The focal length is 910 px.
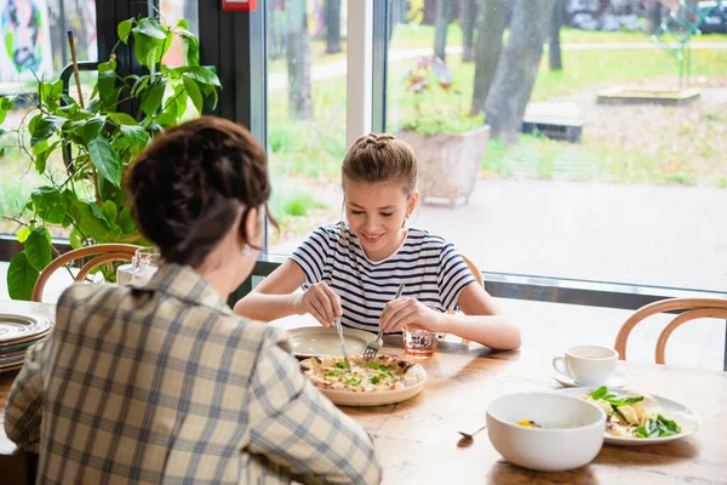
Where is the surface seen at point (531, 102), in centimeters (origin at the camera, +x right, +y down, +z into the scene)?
(56, -46, 303)

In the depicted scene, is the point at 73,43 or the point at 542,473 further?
the point at 73,43

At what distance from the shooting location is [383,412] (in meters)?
1.59

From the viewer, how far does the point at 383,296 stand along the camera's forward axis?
2318 mm

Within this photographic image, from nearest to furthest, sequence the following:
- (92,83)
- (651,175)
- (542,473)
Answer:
1. (542,473)
2. (651,175)
3. (92,83)

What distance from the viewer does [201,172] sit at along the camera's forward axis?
1145 mm

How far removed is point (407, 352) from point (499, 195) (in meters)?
1.29

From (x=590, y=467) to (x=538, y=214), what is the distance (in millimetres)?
1774

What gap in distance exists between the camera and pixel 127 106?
343cm

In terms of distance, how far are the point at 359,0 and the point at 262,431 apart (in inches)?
87.7

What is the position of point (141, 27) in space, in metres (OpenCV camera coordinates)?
(-0.75, -0.72, 3.07)

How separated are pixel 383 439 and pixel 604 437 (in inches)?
13.6

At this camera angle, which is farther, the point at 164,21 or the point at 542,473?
the point at 164,21

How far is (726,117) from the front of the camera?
2.84 m

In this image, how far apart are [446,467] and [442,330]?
59 centimetres

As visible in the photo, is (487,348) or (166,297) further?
(487,348)

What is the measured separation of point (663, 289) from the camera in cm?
296

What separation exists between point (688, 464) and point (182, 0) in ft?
8.45

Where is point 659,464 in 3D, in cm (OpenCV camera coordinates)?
(45, 34, 139)

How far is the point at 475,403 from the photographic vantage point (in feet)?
5.41

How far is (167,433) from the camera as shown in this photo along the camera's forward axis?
1094 mm

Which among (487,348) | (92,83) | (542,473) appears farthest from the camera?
(92,83)

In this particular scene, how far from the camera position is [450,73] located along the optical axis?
3.10 metres
